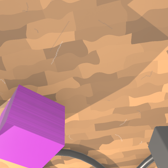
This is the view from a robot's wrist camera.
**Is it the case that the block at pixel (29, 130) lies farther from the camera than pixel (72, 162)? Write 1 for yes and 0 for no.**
0

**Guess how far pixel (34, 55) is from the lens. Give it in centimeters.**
Around 11.7 centimeters.

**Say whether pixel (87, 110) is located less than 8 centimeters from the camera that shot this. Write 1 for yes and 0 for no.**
0

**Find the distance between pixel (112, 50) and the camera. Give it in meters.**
Around 0.120 meters.

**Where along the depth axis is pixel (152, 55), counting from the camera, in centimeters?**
Around 12.4 centimeters.

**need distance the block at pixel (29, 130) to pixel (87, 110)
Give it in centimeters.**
Around 5.4 centimeters.

